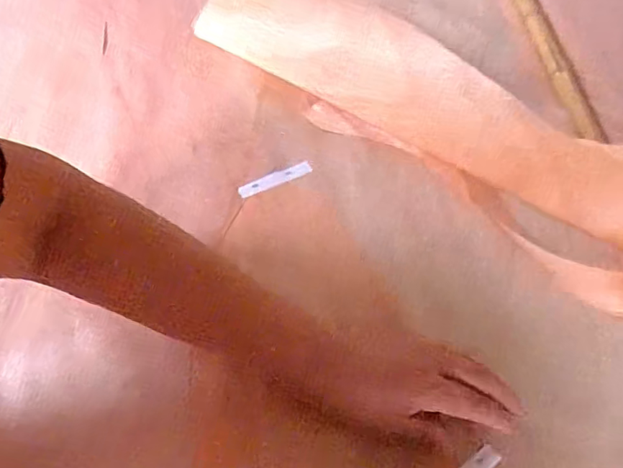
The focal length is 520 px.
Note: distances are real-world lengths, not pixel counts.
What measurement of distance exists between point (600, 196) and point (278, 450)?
12.23 inches

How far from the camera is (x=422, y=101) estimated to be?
470 mm

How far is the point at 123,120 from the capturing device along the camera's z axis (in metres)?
0.527

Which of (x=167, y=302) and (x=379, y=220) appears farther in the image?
(x=379, y=220)

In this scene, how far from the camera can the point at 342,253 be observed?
17.82 inches

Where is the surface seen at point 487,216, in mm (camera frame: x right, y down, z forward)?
(150, -15, 441)

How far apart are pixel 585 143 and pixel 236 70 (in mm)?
342

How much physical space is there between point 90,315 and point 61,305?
0.027 m

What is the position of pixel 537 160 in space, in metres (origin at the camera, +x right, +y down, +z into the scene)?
(0.185, -0.060, 0.425)

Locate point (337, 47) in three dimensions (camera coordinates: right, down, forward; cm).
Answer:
(2.6, -18.1, 50.4)

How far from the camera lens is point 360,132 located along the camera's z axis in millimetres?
508

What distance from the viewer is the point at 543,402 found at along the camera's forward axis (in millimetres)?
380

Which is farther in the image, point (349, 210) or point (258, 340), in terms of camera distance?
point (349, 210)

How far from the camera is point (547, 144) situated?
1.374 feet

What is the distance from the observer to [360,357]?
13.85 inches

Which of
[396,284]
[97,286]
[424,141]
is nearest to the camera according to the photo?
[97,286]

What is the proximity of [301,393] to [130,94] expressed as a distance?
36.7 centimetres

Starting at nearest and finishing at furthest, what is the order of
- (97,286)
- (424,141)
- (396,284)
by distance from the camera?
1. (97,286)
2. (396,284)
3. (424,141)

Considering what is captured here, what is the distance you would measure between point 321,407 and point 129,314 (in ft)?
0.476

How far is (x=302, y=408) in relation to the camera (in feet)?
1.165

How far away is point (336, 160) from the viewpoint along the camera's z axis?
0.493 metres

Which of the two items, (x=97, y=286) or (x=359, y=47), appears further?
(x=359, y=47)

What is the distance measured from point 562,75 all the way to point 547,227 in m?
0.201
